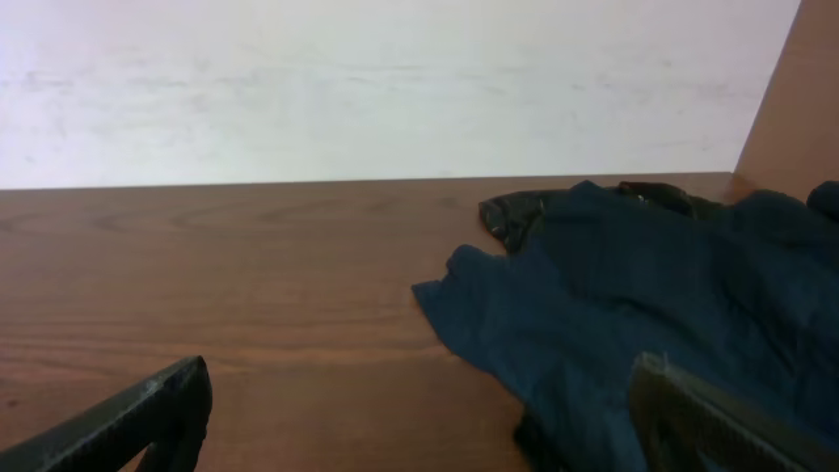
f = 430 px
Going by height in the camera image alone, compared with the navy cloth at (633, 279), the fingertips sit lower.
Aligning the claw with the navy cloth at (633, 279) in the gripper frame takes 17.4 cm right and 10.4 cm down.
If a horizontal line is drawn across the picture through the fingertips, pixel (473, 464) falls below it.
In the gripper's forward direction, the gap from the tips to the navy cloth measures 22.4 cm.
